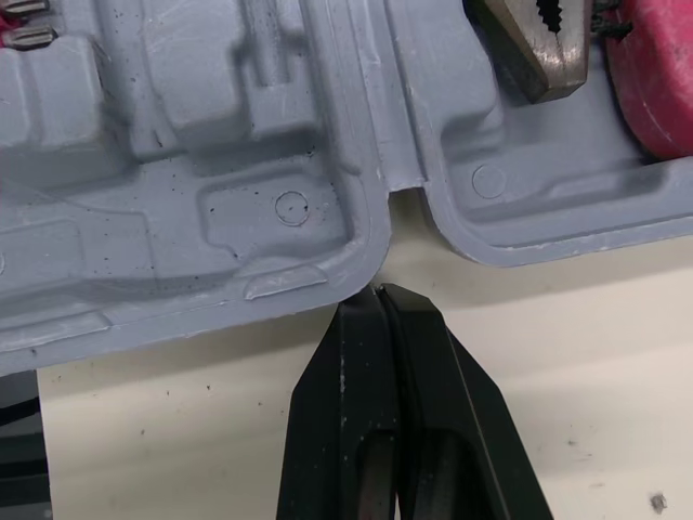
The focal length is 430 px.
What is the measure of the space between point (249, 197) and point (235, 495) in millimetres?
68

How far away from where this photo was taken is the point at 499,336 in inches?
3.90

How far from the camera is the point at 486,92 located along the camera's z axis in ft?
0.292

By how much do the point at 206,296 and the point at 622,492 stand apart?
0.106 meters

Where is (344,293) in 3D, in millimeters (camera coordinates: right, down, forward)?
(0, 6, 77)

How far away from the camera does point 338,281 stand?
0.250 feet

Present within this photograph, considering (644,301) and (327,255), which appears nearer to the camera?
(327,255)

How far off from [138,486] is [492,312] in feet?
0.300

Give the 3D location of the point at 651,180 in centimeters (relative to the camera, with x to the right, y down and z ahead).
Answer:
(6.6, -1.7, 9.1)

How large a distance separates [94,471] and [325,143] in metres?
0.091

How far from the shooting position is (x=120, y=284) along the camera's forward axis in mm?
94

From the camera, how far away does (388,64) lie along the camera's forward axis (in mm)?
86

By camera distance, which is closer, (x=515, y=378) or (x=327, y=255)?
(x=327, y=255)

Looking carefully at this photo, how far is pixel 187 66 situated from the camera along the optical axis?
0.086 metres

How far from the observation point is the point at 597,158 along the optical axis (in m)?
0.099

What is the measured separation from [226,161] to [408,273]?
47 millimetres

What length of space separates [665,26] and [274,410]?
0.376ft

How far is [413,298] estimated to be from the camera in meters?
0.089

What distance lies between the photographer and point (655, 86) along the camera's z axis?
88 mm

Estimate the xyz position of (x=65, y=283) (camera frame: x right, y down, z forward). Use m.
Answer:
(-0.062, 0.005, 0.093)
